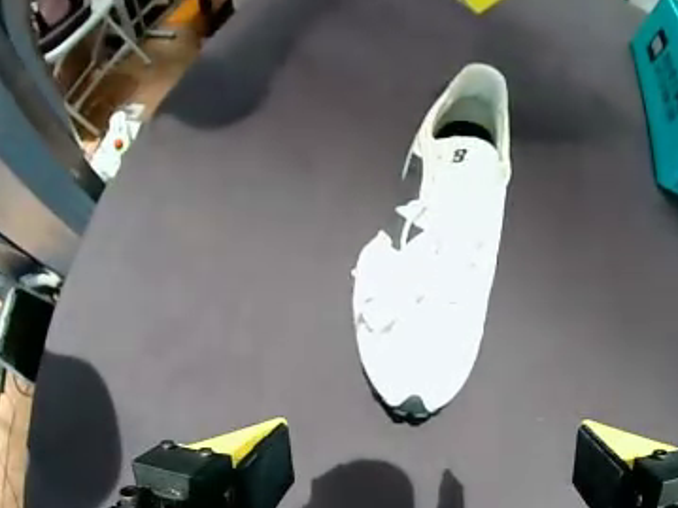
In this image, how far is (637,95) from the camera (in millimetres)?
458

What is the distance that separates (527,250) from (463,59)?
0.930 feet

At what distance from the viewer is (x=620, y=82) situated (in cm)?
46.8

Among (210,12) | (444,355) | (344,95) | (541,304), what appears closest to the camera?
(444,355)

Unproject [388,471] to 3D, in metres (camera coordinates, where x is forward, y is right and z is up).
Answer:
(0.287, 0.033, -0.175)

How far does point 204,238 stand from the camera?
1.222 feet

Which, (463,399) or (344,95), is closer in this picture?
(463,399)

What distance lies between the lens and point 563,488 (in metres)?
0.266

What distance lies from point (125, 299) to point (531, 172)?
44.3 centimetres

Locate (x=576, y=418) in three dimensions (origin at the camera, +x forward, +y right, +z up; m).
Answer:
(0.290, 0.210, -0.150)

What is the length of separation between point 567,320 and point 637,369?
9.8cm

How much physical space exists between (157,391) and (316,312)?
16.5 centimetres

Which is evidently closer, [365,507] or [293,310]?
[365,507]

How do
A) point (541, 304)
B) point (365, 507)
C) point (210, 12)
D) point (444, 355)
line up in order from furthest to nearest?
point (210, 12) > point (541, 304) > point (365, 507) > point (444, 355)

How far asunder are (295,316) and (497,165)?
0.680 ft

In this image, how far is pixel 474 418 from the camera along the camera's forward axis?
29.9 centimetres

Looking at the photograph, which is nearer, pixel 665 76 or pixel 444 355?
pixel 444 355

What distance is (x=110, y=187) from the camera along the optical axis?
0.404 m

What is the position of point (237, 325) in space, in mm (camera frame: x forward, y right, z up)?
(339, -91, -61)

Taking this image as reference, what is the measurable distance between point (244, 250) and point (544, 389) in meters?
0.303

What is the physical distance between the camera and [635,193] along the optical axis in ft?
1.260

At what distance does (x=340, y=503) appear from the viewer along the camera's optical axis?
278 mm

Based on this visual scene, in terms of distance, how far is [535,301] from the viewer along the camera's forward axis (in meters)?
0.337
